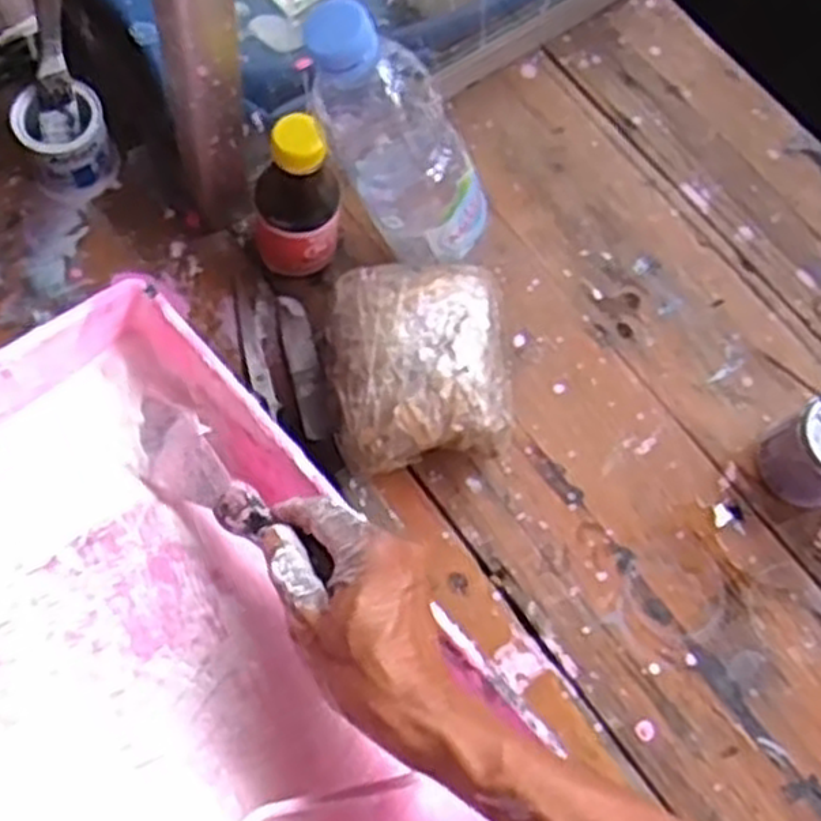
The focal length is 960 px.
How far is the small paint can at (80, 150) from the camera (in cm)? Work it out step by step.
Endpoints: (74, 79), (74, 191)
True size ~ 7.4 cm
Size in pixels = 191 - 79 = 112 px
Depth = focal length * true size / size in pixels = 960 * 7.4 / 112 = 63.4 cm
